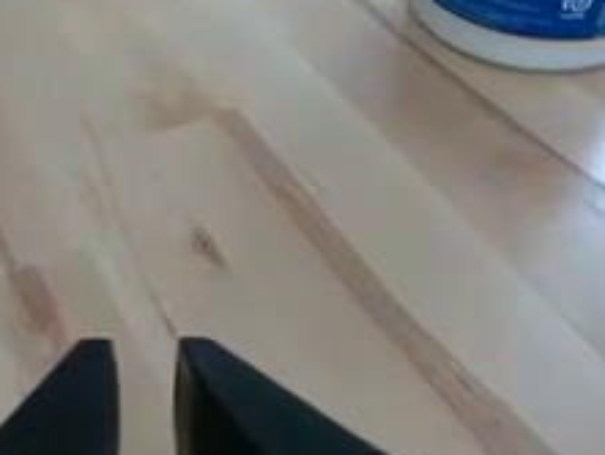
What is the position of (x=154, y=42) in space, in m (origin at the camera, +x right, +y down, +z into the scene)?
(-0.071, -0.089, 0.425)

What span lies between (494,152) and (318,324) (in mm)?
114

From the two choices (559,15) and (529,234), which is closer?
(529,234)

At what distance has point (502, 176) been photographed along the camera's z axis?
0.38 meters

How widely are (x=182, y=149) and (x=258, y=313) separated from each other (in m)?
0.09

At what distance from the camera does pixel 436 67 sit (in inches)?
16.58

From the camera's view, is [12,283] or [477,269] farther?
[477,269]

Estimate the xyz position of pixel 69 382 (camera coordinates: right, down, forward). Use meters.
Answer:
(-0.024, 0.016, 0.089)

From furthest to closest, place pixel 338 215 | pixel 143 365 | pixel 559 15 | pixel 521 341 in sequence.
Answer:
pixel 559 15 > pixel 338 215 > pixel 521 341 > pixel 143 365

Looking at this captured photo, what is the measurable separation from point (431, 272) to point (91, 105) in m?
0.16

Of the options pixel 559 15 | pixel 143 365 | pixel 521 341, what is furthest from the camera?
pixel 559 15

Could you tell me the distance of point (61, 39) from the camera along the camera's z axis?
1.390 ft

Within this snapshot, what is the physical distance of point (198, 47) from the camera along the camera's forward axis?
0.42m

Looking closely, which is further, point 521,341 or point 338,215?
point 338,215

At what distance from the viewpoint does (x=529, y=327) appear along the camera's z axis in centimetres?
32.4

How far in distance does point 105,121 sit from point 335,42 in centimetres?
11.6

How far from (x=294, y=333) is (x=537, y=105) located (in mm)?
160

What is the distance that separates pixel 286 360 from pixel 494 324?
7.1 cm

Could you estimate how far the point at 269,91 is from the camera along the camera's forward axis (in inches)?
15.85

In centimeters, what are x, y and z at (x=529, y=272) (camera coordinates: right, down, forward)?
(7.6, 1.6, 34.1)

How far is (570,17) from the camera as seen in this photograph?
398 millimetres

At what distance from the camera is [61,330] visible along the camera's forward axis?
30.5 centimetres

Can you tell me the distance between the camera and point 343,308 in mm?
323
